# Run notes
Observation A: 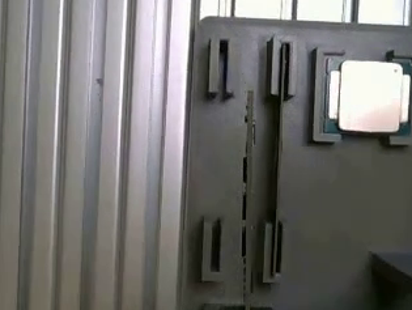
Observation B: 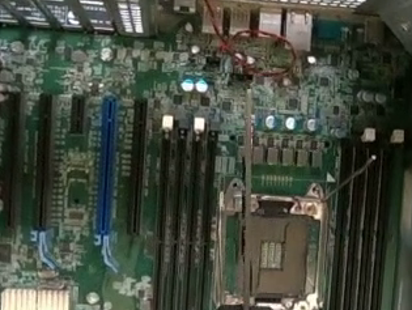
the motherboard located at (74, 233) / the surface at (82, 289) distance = 39 mm
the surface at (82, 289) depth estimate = 348 mm
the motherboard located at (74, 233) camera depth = 347 mm
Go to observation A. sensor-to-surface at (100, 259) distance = 326 mm
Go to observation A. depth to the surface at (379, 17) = 331 mm
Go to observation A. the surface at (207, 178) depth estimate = 323 mm
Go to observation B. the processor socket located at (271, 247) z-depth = 359 mm
